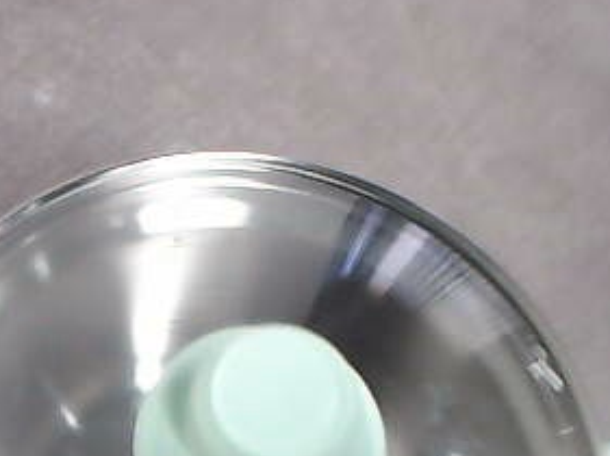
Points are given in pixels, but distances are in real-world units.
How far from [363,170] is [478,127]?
0.199 ft

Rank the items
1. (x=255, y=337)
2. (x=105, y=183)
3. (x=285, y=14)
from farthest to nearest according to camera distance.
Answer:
(x=285, y=14), (x=105, y=183), (x=255, y=337)

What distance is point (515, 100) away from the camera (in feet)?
1.520

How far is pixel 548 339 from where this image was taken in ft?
0.757

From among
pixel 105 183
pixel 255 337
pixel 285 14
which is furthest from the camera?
pixel 285 14

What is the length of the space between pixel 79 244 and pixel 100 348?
25mm

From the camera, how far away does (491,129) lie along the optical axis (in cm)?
45.3

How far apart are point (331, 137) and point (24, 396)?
0.831 feet

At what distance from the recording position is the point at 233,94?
44.0 centimetres

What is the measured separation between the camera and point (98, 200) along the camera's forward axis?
0.225 meters

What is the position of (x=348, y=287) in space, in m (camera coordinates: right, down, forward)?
(0.011, 0.015, 0.239)

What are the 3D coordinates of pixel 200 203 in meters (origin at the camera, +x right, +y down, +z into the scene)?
(-0.025, -0.006, 0.233)

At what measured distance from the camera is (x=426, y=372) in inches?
8.97

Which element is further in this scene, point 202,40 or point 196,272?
point 202,40

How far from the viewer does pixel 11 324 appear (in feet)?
0.692

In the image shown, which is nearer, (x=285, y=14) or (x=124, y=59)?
(x=124, y=59)

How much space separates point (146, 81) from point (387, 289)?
0.754 feet

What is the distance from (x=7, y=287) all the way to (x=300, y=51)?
270 mm

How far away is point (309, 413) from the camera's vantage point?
0.168 meters

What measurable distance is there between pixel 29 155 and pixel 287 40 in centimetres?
13.1

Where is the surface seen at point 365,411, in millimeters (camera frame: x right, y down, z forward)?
(12, 36, 191)

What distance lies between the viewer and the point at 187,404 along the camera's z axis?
0.171 meters

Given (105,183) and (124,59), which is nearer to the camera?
(105,183)
